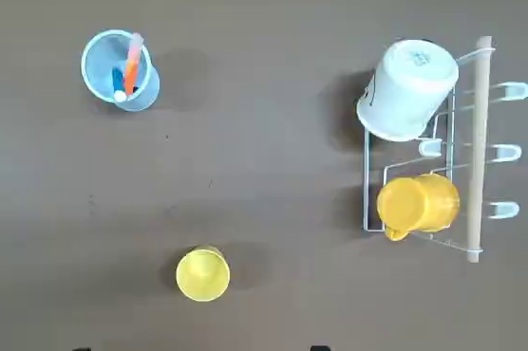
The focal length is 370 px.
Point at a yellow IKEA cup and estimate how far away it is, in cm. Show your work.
Pixel: (424, 203)
Edges: (379, 213), (458, 194)
Size in the image = √((458 − 379)² + (213 − 194)²) = 81 px
True size ≈ 9.7 cm
Depth = focal length × true size ÷ size in the image = 370 × 9.7 ÷ 81 = 44.3 cm
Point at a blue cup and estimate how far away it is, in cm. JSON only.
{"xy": [104, 52], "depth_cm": 49.0}
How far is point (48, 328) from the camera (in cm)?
62.6
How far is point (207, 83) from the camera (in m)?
0.56
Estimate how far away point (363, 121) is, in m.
0.48
